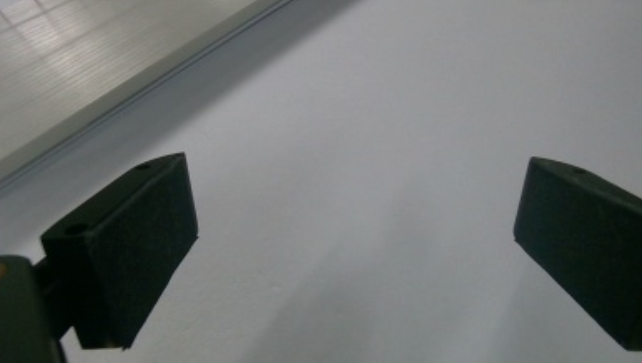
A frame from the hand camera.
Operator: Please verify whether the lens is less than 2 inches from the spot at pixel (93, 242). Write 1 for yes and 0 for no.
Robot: 0
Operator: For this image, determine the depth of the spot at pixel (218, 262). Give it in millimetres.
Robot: 156 millimetres
